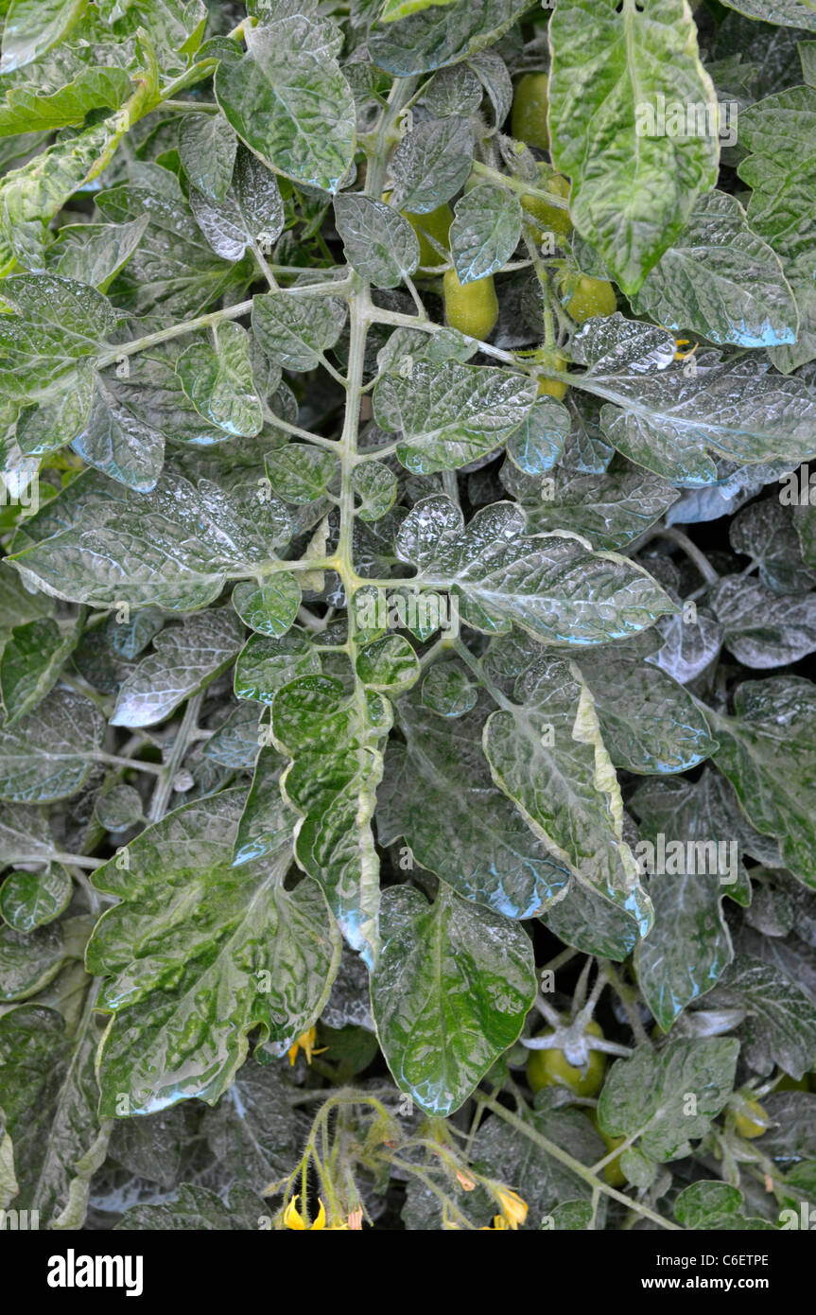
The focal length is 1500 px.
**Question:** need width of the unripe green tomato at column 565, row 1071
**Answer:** The width across the unripe green tomato at column 565, row 1071 works out to 27 mm.

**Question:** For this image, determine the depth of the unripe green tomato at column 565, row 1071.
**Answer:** Relative to the camera, the unripe green tomato at column 565, row 1071 sits at a depth of 517 mm.

